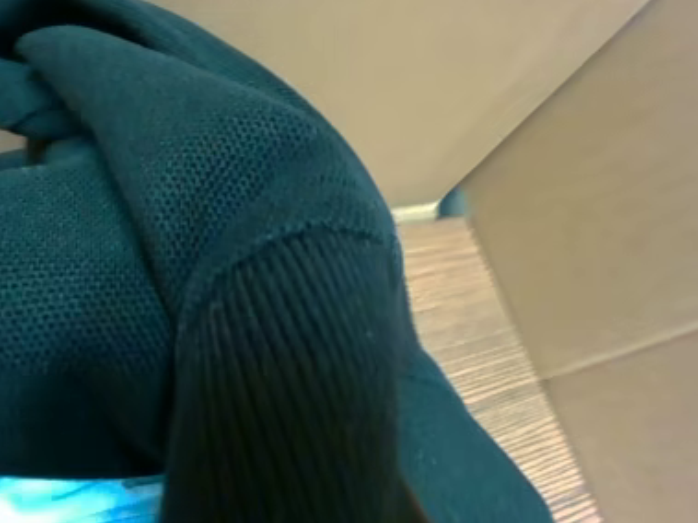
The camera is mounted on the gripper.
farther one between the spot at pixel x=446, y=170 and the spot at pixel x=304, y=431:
The spot at pixel x=446, y=170.
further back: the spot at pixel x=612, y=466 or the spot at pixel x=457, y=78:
The spot at pixel x=612, y=466.
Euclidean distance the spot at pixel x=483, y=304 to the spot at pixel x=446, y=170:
123 mm.
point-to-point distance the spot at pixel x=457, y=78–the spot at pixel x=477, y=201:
178 mm.
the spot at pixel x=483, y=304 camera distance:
540 mm.
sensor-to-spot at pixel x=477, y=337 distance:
520 mm.
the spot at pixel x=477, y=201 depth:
554 mm.
